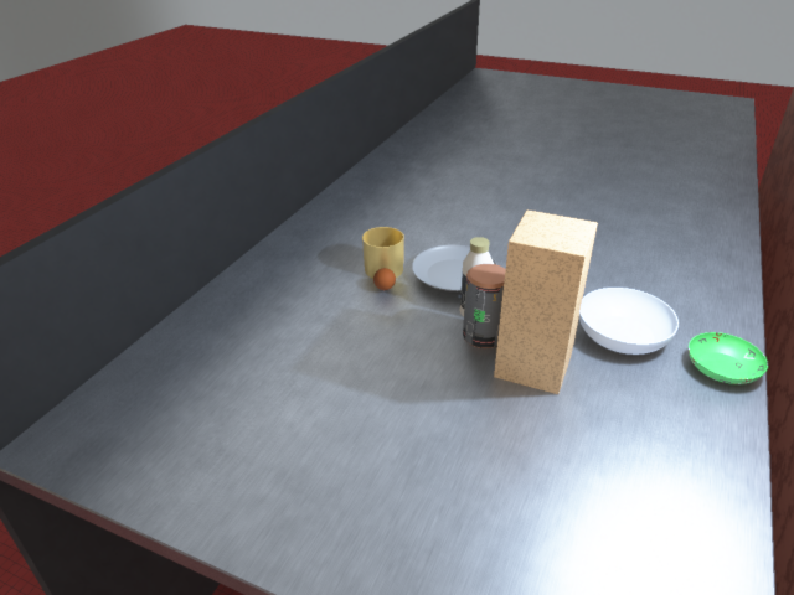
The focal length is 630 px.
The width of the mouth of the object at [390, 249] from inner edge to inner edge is 7 centimeters.
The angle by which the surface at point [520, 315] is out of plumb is 0°.
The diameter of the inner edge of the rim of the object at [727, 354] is 11 centimeters.
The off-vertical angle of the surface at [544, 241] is 89°.
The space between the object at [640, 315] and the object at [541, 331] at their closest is 3 centimeters.
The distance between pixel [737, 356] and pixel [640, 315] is 15 centimeters.
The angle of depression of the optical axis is 35°.
